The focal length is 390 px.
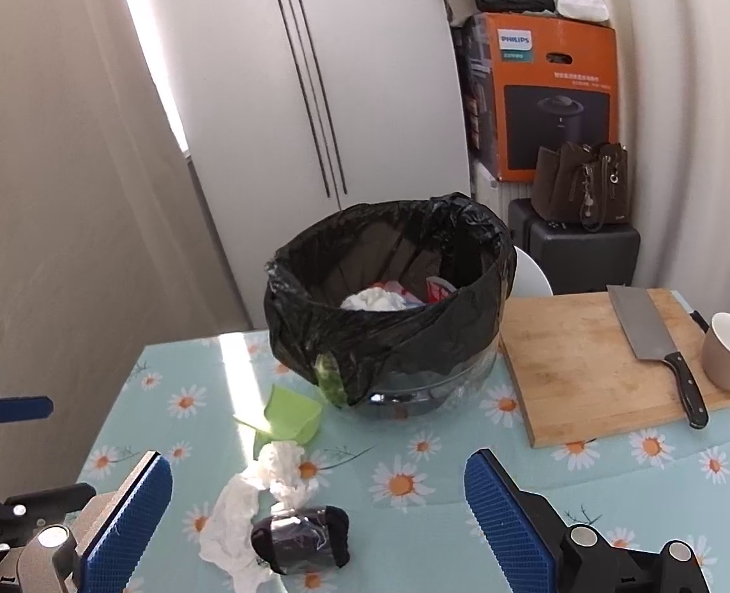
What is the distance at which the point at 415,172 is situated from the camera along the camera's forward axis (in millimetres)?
1388

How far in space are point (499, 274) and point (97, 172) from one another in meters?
0.948

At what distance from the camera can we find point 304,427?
41.1 cm

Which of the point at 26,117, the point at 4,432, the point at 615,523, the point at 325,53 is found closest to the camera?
the point at 615,523

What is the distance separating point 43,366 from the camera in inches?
22.18

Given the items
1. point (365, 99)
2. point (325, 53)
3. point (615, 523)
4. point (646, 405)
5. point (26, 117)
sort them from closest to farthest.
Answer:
1. point (615, 523)
2. point (646, 405)
3. point (26, 117)
4. point (325, 53)
5. point (365, 99)

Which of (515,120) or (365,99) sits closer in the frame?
(515,120)

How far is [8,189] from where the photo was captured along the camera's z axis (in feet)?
1.660

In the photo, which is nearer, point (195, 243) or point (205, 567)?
point (205, 567)

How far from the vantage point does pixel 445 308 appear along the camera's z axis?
0.310 metres

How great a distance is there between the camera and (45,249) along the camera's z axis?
0.609 metres

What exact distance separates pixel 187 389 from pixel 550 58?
3.960 ft

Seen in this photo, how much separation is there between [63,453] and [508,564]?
0.831 metres

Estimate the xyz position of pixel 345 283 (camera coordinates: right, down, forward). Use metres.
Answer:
(-0.026, -0.017, 0.528)

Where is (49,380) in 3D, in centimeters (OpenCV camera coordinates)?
(-61.3, 14.7, 57.3)

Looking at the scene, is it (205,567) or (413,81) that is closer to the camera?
(205,567)

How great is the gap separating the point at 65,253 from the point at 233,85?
33.10 inches

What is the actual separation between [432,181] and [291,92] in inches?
23.37

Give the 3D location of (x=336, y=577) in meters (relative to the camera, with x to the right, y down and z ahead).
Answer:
(-0.018, 0.254, 0.291)

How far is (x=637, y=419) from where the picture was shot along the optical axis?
0.364m

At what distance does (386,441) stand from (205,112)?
1292mm

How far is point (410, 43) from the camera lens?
1.120 meters

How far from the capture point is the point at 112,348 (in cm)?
79.2
